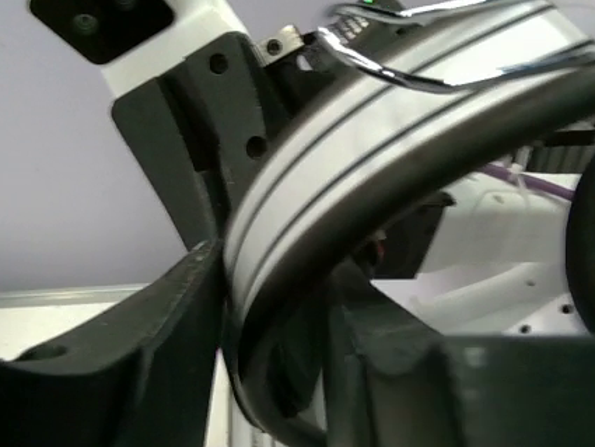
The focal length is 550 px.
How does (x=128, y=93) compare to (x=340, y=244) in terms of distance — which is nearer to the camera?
(x=340, y=244)

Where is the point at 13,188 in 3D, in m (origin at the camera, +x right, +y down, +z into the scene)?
(-0.333, -0.041, 0.634)

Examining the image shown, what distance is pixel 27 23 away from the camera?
20.87 inches

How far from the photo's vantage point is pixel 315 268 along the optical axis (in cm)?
9.6

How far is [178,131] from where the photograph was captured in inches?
7.26

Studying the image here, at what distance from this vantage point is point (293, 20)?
0.565m

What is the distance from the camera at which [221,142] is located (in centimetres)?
18.0

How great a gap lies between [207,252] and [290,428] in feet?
0.167

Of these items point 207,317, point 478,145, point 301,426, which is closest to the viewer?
point 478,145

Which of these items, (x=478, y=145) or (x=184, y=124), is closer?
(x=478, y=145)

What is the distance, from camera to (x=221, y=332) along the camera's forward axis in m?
0.132

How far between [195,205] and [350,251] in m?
0.094

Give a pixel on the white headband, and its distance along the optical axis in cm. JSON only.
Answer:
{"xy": [440, 117], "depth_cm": 8.2}

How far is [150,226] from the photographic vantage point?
0.688 meters

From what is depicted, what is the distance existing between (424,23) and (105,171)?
59.5cm

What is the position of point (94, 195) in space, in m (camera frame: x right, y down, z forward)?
(-0.243, -0.034, 0.654)

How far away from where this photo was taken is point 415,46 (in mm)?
91

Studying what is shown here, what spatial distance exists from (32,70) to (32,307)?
0.263 metres
